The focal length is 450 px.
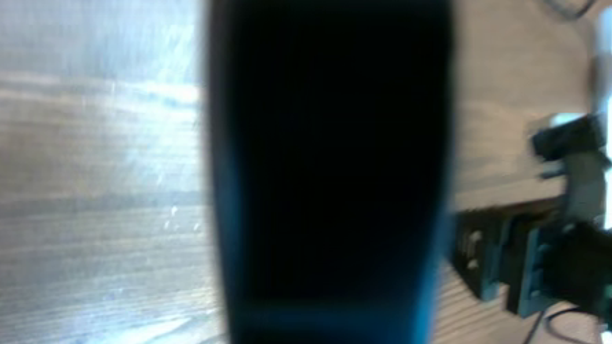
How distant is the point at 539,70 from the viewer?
469 millimetres

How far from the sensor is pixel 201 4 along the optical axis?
0.30 meters

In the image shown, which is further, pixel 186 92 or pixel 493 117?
pixel 493 117

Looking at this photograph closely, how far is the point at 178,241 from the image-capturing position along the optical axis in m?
0.31

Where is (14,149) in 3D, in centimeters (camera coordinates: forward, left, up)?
(26.2, 16.7, 1.3)

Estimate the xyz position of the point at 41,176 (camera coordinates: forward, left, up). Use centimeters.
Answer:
(27.0, 15.6, -0.3)

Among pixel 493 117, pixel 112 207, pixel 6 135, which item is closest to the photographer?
pixel 6 135

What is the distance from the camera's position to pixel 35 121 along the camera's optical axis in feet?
0.87

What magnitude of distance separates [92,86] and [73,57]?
19 mm

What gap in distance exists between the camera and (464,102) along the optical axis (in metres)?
0.42

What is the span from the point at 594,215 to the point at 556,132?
0.200ft

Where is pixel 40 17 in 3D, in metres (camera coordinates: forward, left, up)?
(0.263, 0.152, 0.088)

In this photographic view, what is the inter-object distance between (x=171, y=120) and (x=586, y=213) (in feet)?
0.92

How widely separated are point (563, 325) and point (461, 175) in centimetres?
27.1

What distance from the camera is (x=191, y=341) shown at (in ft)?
1.05

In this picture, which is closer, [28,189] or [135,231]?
[28,189]

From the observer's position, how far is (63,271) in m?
0.28

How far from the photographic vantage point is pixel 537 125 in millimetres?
475

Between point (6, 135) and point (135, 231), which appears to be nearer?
point (6, 135)

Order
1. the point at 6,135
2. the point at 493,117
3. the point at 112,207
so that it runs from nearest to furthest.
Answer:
the point at 6,135 → the point at 112,207 → the point at 493,117

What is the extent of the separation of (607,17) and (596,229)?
1.166ft

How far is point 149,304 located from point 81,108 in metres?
0.14

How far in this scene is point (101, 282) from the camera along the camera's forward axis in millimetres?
290
